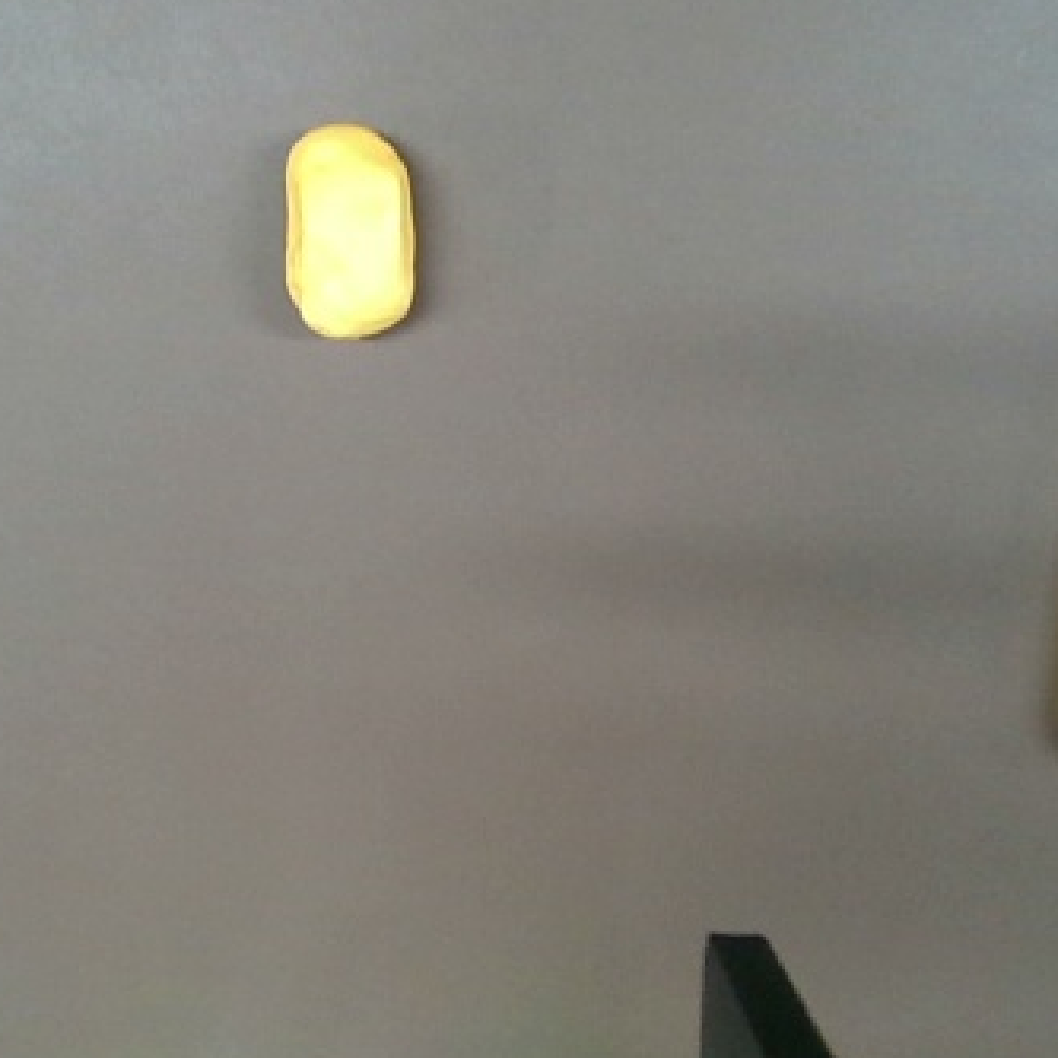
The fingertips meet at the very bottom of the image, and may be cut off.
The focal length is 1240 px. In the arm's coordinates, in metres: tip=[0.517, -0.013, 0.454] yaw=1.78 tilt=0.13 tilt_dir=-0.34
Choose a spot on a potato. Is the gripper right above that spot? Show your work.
Potato: pixel (351, 236)
Where the gripper would land: (461, 494)
Offset right in the image ≈ -0.043 m
Offset up in the image ≈ 0.122 m
Image right, in the arm's axes = (cos(yaw), sin(yaw)) = (cos(1.78), sin(1.78)) = (-0.208, 0.978)
Image up, in the arm's axes = (-sin(yaw), cos(yaw)) = (-0.978, -0.208)
Move = offset right × image right + offset up × image up = -0.043 × (-0.208, 0.978) + 0.122 × (-0.978, -0.208) = (-0.110, -0.067) m
Goal = tip + move = (0.517, -0.013) + (-0.110, -0.067) = (0.407, -0.080) m
Distance to move = √((-0.110)² + (-0.067)²) = 0.129 m
Lined up (within 0.02 m)? 0.129 ≥ 0.02, so no
